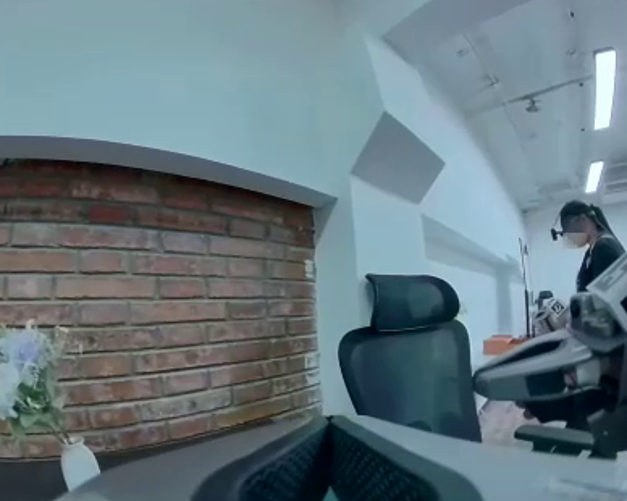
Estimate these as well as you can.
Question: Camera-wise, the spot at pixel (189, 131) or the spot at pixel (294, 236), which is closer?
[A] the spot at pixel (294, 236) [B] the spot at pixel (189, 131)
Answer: [B]

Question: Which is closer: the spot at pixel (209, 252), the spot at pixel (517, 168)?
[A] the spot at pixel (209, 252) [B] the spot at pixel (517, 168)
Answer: [A]

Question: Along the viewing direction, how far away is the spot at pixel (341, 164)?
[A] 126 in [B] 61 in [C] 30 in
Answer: [C]

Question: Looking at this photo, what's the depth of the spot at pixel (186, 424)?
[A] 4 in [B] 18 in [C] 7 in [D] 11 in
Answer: [B]

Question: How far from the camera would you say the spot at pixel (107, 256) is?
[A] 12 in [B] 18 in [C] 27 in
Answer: [B]

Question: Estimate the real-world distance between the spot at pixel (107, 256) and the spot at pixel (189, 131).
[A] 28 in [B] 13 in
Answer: [B]

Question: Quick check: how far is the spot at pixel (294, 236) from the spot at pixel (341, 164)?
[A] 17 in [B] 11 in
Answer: [B]

